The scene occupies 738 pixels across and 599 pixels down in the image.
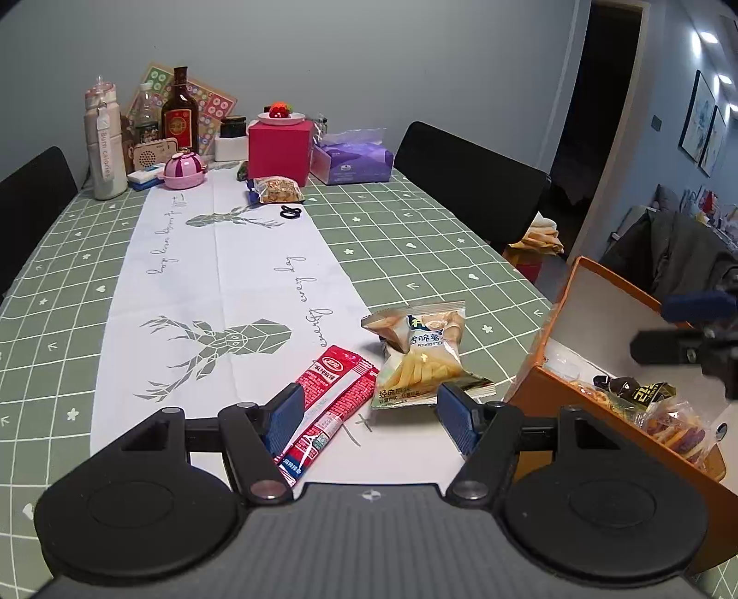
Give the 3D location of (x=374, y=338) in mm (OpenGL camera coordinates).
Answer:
(4, -31, -350)

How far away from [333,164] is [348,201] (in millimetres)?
97

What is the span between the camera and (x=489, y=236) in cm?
69.9

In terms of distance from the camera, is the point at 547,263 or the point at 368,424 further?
the point at 547,263

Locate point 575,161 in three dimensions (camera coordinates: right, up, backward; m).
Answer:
(1.874, 1.341, -2.535)

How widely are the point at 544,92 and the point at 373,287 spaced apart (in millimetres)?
1246

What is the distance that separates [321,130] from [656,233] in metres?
0.87

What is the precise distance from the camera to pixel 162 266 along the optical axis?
39.2cm

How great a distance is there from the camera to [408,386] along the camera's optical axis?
264mm

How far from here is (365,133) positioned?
670 mm

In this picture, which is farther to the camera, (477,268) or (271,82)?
(271,82)

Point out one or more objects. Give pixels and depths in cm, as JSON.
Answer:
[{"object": "potato-stick bag", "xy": [422, 357], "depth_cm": 27.0}, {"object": "red sachet", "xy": [335, 392], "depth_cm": 27.8}]

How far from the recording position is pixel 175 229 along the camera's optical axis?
1.531 ft

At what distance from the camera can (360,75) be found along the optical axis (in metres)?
0.81

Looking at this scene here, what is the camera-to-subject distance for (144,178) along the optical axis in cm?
57.4

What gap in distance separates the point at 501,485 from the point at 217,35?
0.97m

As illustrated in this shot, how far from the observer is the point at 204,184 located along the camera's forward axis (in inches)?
24.40

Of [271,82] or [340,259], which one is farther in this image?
[271,82]
